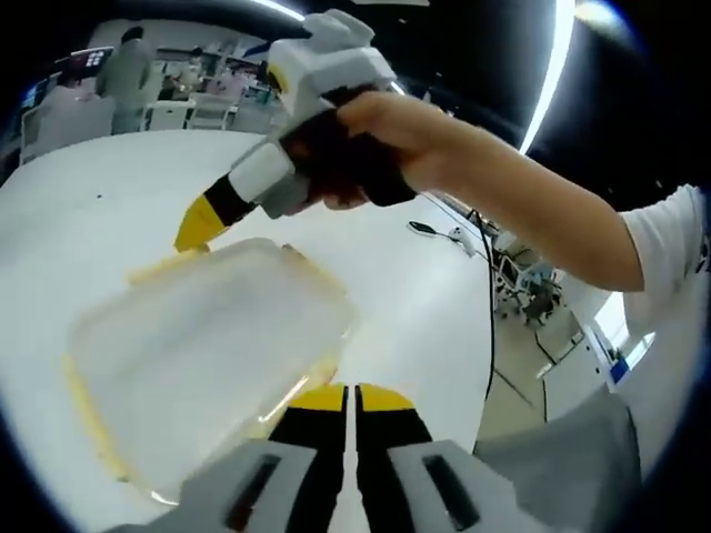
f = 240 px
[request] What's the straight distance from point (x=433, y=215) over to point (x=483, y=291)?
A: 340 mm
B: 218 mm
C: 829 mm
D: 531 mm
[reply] D
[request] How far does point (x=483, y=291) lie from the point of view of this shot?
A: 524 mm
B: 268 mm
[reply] A
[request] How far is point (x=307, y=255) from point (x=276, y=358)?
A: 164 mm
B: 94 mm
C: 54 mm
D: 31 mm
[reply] A
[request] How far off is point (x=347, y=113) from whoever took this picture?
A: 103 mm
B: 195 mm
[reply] A
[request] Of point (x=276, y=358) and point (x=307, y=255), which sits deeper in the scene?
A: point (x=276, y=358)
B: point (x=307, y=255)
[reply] B
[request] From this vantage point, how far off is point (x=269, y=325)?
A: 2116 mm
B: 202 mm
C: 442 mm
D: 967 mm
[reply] B
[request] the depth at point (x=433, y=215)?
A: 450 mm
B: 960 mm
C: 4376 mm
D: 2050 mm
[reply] B
